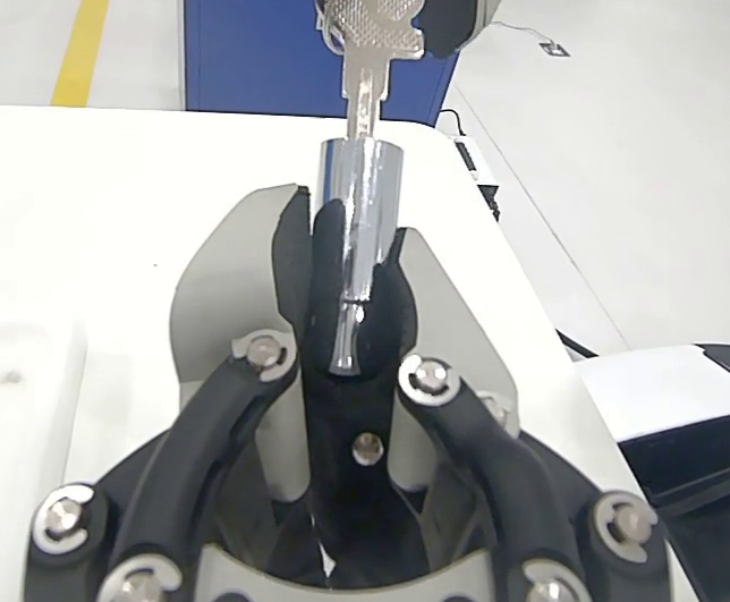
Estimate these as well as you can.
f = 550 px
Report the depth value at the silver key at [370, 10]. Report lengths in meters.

0.115 meters

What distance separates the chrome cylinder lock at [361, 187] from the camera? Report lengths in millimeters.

113 millimeters

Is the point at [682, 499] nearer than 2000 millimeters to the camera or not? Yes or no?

Yes

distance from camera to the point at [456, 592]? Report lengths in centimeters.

6.4 centimeters

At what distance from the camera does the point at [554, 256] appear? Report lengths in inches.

63.2 inches

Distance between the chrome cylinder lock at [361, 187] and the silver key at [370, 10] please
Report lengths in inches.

1.6 inches

